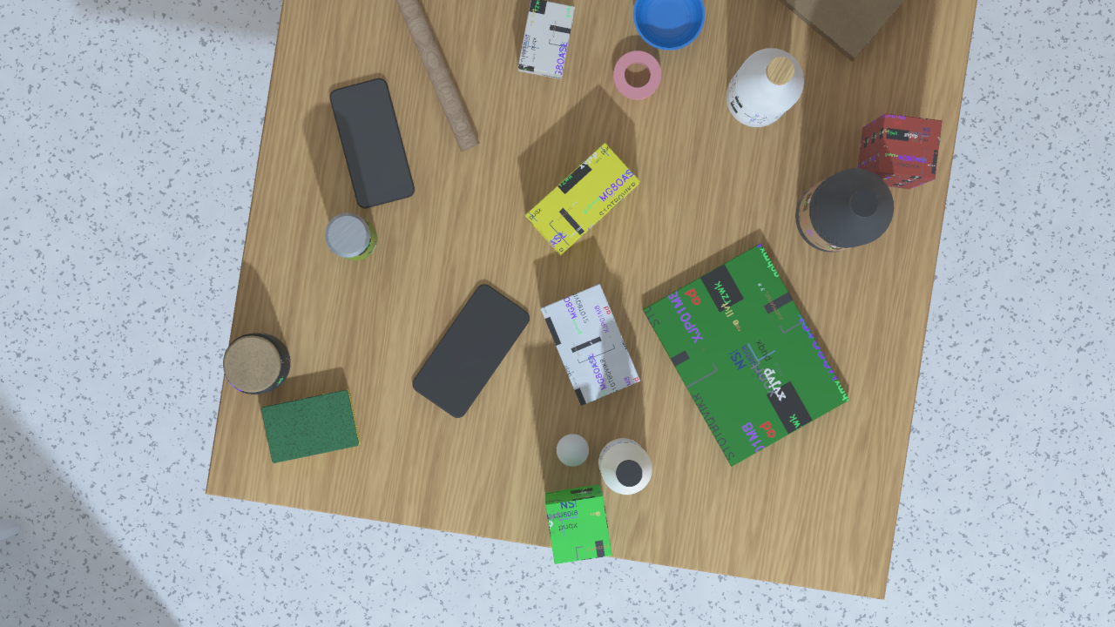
Depth estimate for the can @ <351, 236>, please. In meters, please. No need to be exact.
Answer:
2.8
Depth of the sponge @ <310, 426> from the viewer? In meters, please. No need to be exact.
Answer:
2.9
Let me know whether the box @ <546, 38> is farther from the camera than 4 m.
Answer:
no
Depth check: which is nearer the camera, pixel <442, 383> or pixel <16, 488>?
Answer:
pixel <442, 383>
Say the depth of pixel <864, 450>. In meters, please. No need to be exact.
Answer:
3.0
